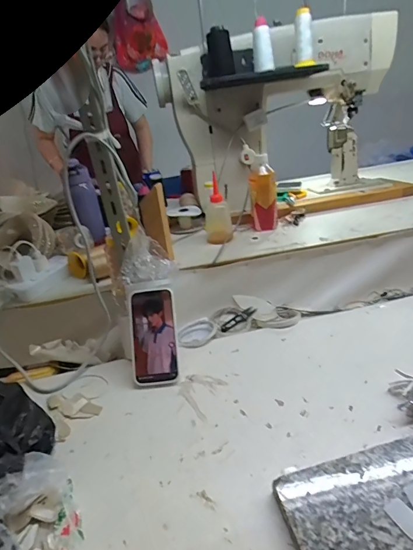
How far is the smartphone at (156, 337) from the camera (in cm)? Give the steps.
Opposite edges: (149, 289), (157, 385)
Actual size across the line of sight ~ 17.1 cm
Size in the image = sqrt((157 - 149)**2 + (385 - 289)**2) = 96 px
Focal length ~ 380 px
Distance from the camera = focal length * actual size / size in the image = 380 * 17.1 / 96 = 67.7 cm
